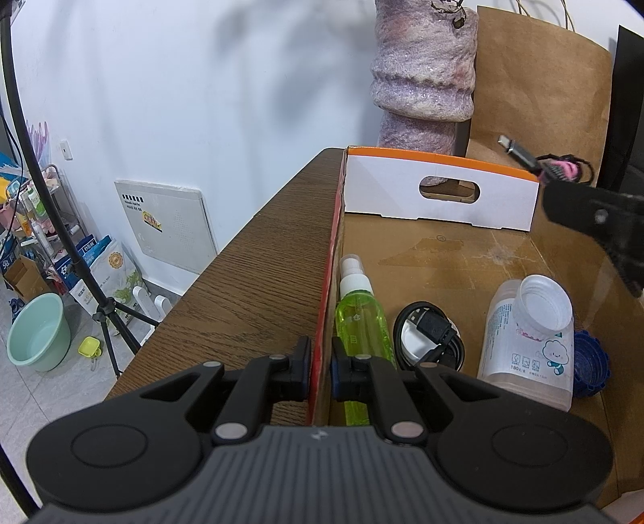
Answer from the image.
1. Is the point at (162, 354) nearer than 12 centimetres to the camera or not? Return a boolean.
false
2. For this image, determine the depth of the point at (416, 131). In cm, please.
32.2 centimetres
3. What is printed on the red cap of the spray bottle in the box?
The cap of the spray bottle is white, not red.
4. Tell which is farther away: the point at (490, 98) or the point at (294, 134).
the point at (294, 134)
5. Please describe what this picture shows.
A black two-fingered gripper is positioned over the edge of an open cardboard box holding a green spray bottle, a coiled black cable and a clear container with a white lid, beside a dark wooden surface, with a basin and other household items on the floor to the left.
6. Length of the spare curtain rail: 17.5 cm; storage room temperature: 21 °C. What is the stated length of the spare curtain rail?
17.5 cm
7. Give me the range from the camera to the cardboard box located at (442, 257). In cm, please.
26.4 centimetres
